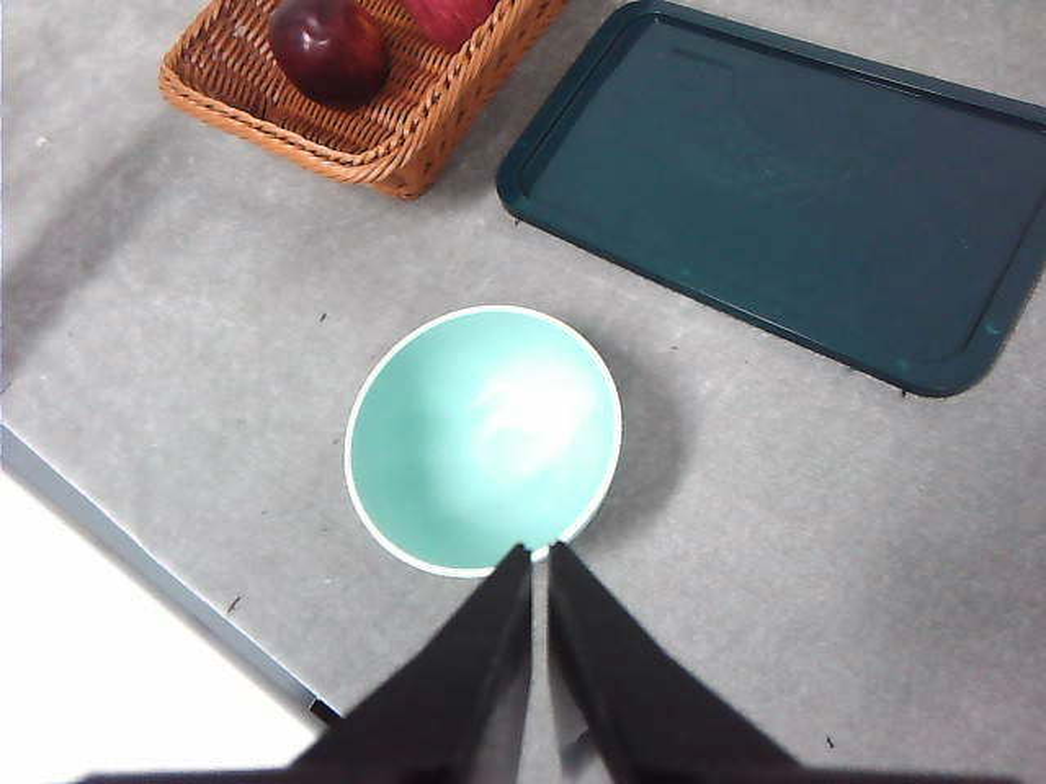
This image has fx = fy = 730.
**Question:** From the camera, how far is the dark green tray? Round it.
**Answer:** around 36 centimetres

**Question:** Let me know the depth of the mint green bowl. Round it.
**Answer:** around 37 centimetres

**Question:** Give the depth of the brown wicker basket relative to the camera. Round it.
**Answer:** around 46 centimetres

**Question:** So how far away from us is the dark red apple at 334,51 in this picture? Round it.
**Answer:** around 42 centimetres

